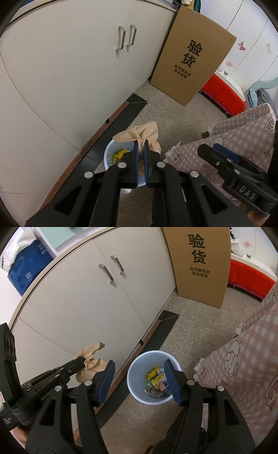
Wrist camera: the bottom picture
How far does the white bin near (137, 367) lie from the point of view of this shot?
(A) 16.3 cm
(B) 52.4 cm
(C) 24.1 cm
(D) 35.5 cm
B

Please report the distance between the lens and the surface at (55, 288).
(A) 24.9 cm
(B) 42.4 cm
A

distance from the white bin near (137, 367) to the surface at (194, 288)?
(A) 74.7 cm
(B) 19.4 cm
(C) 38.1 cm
A

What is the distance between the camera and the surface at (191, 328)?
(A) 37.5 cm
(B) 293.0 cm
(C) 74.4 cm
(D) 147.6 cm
C

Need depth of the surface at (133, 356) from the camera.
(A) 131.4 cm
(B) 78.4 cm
B

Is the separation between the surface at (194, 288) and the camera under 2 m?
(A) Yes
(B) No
A

